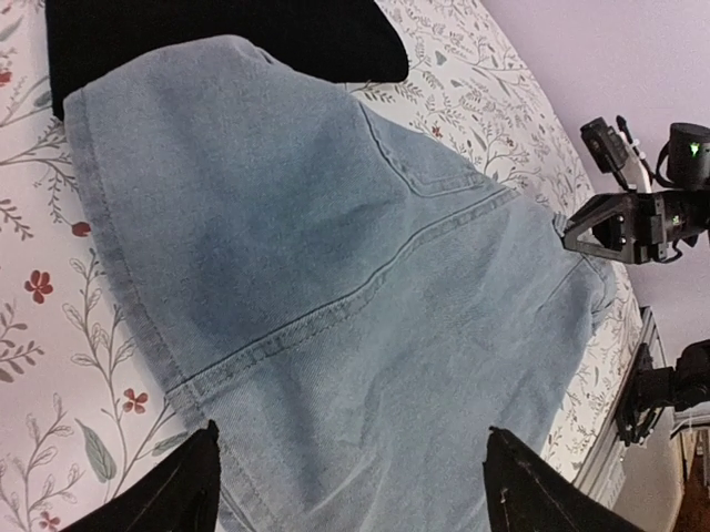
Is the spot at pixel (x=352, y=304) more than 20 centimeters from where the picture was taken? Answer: Yep.
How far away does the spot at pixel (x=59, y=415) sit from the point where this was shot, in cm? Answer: 13.9
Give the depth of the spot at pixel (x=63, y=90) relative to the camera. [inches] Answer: 6.5
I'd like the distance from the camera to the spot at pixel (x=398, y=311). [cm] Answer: 25.5
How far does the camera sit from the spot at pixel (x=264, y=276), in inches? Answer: 8.4
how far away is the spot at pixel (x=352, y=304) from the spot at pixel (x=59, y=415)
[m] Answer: 0.182
